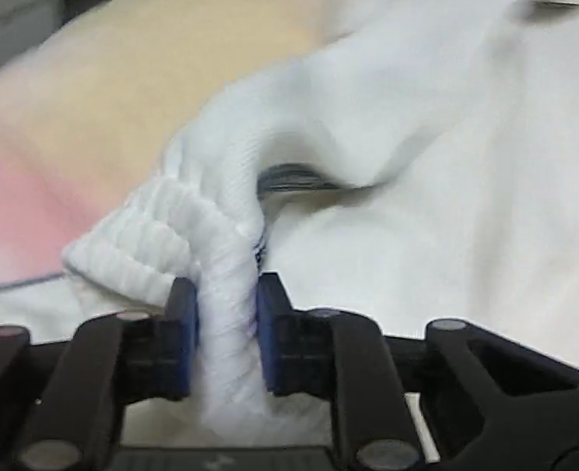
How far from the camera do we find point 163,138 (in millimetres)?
374

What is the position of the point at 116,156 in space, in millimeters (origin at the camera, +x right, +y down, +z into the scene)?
(-111, -49, 359)

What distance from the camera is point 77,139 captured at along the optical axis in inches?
14.28

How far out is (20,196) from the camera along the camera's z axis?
325 millimetres

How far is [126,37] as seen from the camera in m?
0.441

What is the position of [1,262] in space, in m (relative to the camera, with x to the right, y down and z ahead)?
(-0.158, 0.019, 0.294)

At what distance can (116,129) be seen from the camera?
374 mm

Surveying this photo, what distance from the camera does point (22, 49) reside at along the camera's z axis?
1.208 metres

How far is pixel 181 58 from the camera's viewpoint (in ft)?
1.398

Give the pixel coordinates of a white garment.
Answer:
(483, 135)

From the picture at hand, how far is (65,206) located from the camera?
0.326 m
